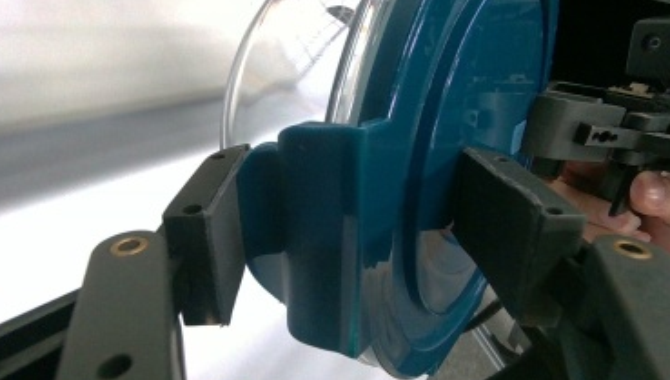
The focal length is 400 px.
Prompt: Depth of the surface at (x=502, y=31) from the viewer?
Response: 12.2 cm

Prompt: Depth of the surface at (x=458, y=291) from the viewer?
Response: 15.6 cm

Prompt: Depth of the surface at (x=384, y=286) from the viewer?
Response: 9.9 cm

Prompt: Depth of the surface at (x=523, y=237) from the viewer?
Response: 8.3 cm

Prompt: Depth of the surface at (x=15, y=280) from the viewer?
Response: 19.8 cm

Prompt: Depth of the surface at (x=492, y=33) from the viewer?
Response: 11.6 cm

